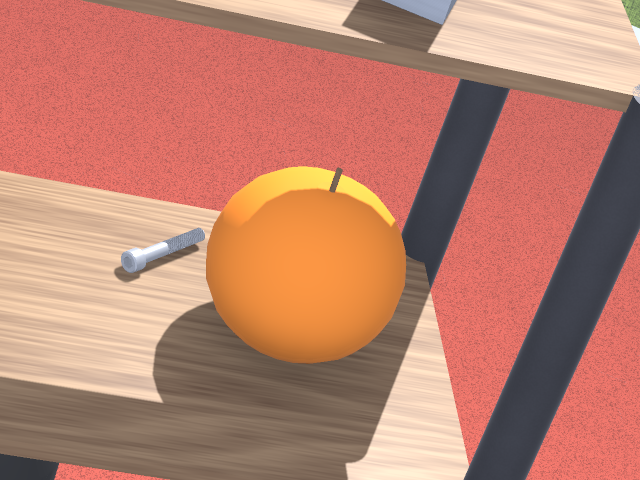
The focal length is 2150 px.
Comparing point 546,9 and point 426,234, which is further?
point 426,234

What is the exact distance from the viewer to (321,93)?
12.034 ft

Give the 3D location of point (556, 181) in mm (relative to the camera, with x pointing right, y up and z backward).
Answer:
(402, 99, -3655)

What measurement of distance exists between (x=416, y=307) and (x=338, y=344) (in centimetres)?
9.3

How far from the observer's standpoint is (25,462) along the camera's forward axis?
41.64 inches

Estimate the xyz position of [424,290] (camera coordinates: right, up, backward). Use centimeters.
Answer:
(4.5, -2.2, -93.2)

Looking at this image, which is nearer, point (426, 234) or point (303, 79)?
point (426, 234)

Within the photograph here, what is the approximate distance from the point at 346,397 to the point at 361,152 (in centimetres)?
270.2

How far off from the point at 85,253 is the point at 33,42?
2.70 metres

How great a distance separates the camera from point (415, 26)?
0.71m

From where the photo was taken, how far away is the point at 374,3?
714 mm

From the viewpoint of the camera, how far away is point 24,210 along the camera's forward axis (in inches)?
35.23

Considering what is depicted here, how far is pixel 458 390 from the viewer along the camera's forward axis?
3093mm

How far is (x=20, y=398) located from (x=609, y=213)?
230 mm

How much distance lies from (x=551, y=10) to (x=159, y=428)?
0.21 meters

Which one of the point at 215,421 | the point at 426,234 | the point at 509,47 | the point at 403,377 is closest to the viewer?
the point at 509,47

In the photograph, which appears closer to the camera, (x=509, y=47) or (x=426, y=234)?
(x=509, y=47)

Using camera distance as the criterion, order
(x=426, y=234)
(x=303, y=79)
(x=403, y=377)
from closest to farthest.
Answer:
(x=403, y=377) < (x=426, y=234) < (x=303, y=79)

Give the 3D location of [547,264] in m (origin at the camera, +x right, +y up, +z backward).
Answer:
(0.363, -0.039, -3.435)

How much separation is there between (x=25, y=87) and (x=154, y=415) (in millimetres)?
2652

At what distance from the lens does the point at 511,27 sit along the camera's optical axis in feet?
2.39

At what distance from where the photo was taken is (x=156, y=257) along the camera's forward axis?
0.89 m

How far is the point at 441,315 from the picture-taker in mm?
3234
